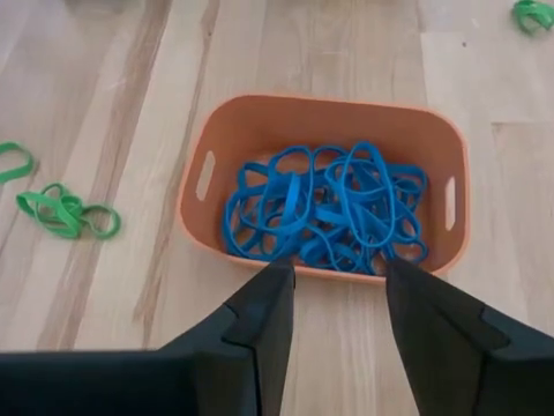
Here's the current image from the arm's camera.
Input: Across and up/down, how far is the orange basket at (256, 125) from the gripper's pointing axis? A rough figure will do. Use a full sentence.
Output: To center the orange basket at (256, 125) on the tool axis, the gripper moves 4 cm to the left and 2 cm up.
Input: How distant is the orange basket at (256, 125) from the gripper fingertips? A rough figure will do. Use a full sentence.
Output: The gap between the jaw tips and the orange basket at (256, 125) is about 17 cm.
